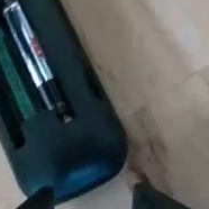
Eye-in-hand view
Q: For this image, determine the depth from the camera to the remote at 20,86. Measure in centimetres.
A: 11.6 cm
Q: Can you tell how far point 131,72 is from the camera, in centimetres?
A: 12.4 cm
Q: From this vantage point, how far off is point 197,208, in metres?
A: 0.113 m
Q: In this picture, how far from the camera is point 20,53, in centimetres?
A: 11.7 cm
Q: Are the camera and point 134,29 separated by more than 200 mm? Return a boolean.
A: false
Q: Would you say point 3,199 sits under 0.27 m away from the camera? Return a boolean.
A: true
